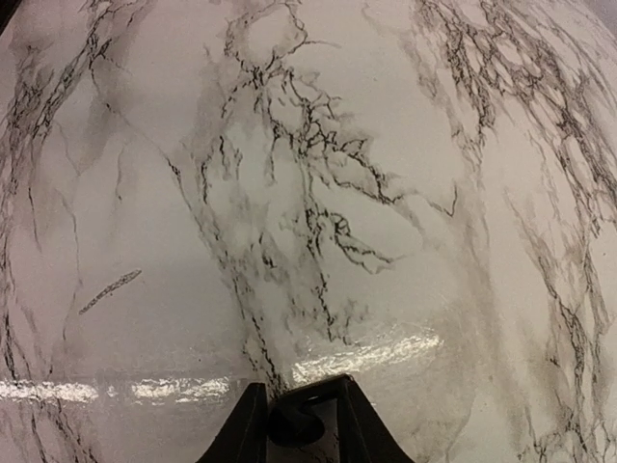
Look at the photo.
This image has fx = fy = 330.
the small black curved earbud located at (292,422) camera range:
0.09 m.
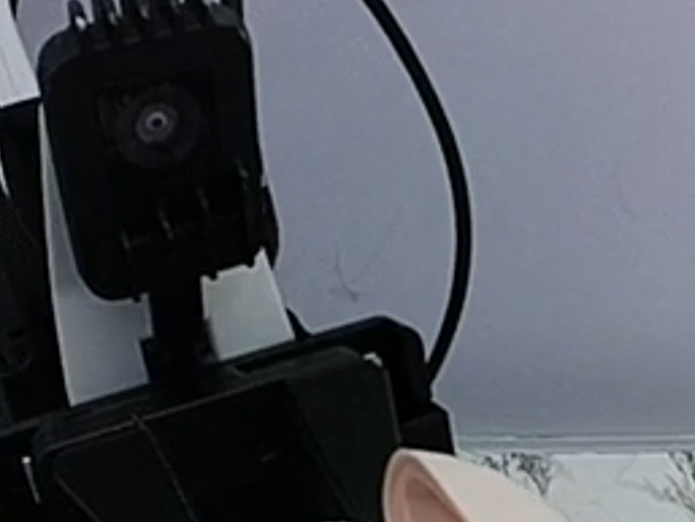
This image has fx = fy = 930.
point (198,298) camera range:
0.18 m.
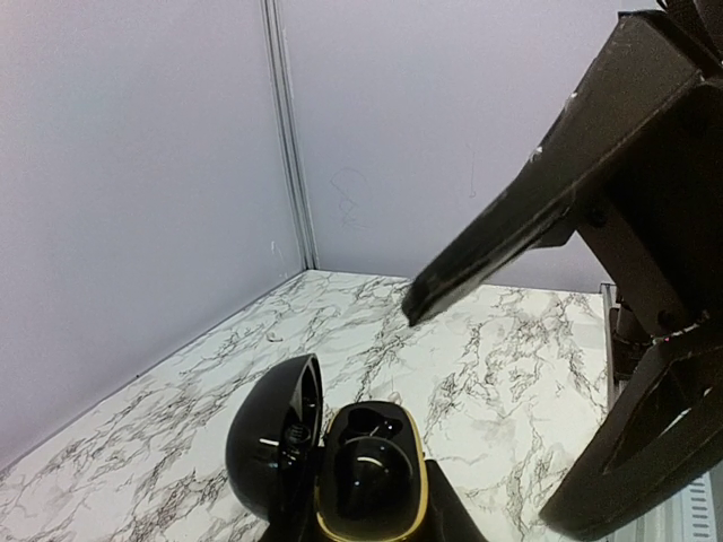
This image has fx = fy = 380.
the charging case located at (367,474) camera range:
0.07 m.
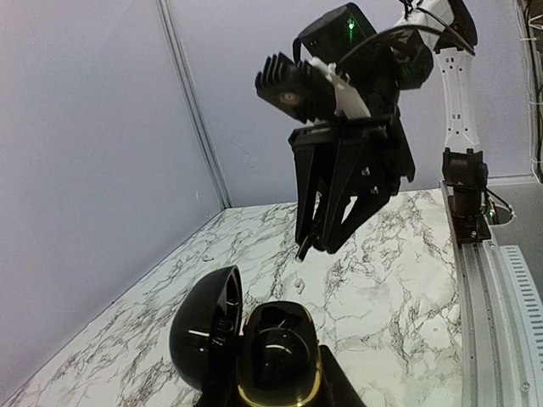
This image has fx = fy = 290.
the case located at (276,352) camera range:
0.07 m.
